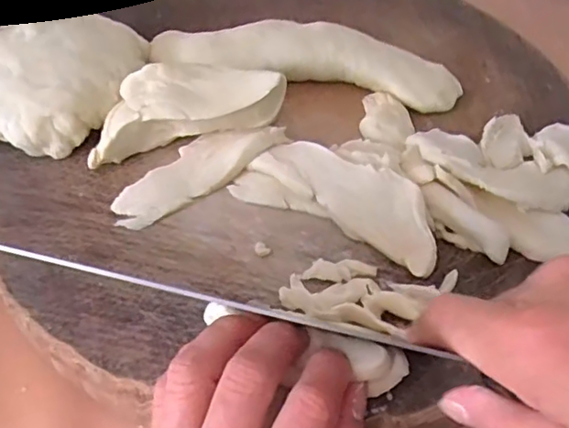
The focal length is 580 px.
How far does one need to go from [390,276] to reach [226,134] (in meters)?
0.120

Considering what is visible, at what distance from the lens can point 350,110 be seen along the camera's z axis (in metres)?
0.353

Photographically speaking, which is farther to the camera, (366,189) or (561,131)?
(561,131)

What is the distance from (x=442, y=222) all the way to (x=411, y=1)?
0.206m

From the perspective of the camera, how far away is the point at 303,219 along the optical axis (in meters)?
0.297

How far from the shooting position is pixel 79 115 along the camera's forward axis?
30.9 cm

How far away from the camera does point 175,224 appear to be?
0.964ft

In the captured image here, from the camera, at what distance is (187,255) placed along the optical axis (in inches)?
11.07

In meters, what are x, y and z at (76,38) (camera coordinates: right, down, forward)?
(-0.118, -0.100, 0.332)

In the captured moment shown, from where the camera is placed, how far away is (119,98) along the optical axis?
321 mm

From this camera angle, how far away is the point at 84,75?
12.35 inches

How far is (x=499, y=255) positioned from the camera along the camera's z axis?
0.284 metres

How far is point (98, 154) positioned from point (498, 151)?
0.718 ft

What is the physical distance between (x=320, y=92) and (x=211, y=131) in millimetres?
79

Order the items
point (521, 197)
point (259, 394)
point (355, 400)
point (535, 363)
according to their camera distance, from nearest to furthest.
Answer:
point (535, 363)
point (259, 394)
point (355, 400)
point (521, 197)

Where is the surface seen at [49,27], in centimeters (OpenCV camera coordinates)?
(-13.4, -10.6, 33.3)

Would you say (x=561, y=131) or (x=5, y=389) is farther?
(x=561, y=131)

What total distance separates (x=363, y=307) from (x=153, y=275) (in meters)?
0.099

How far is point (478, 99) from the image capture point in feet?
1.182

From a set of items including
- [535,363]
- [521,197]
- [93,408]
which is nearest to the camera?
[535,363]

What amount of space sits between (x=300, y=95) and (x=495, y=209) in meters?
0.136

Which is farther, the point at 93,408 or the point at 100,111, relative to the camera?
the point at 100,111

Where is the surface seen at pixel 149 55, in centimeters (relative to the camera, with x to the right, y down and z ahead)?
(-8.1, -9.6, 35.1)
